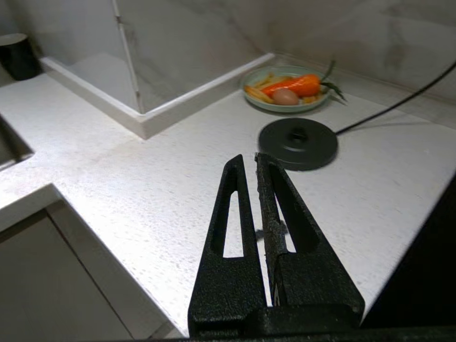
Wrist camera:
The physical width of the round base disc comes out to 134 millimeters.
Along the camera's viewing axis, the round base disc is 532 millimeters out.
